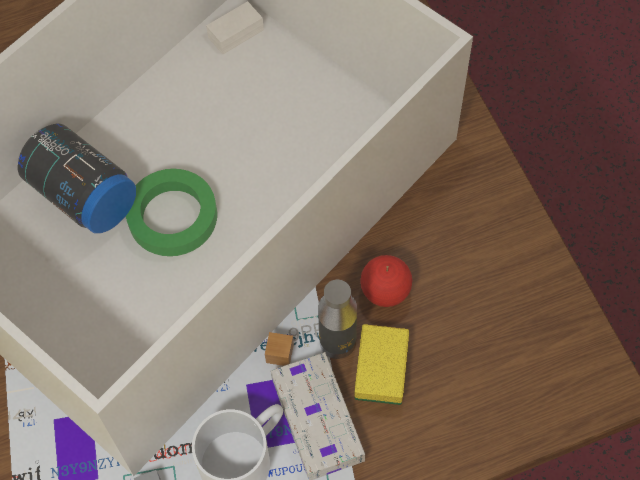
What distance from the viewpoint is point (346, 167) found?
4.128ft

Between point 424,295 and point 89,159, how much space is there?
44.2cm

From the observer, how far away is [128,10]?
1458mm

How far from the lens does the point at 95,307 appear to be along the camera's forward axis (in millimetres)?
1416

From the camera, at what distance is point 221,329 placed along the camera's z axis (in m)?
1.256

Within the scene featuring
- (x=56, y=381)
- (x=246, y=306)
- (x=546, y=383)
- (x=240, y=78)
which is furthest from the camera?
(x=240, y=78)

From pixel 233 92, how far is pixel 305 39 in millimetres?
129

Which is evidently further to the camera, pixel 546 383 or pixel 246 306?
pixel 546 383

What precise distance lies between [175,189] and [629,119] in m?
1.115

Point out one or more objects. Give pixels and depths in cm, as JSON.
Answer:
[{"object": "box", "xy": [317, 416], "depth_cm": 131.9}, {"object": "jar", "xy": [76, 178], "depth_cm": 138.3}]

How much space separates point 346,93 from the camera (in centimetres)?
155.6

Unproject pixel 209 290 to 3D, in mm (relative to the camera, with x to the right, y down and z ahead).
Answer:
(-114, 52, 1184)

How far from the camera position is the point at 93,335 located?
1399mm

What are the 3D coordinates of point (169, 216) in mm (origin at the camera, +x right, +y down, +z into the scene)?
(-193, -30, 1473)

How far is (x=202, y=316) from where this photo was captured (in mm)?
1188

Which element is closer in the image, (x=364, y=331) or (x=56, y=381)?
(x=56, y=381)

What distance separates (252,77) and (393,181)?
11.03 inches

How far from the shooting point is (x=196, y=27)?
1.611m
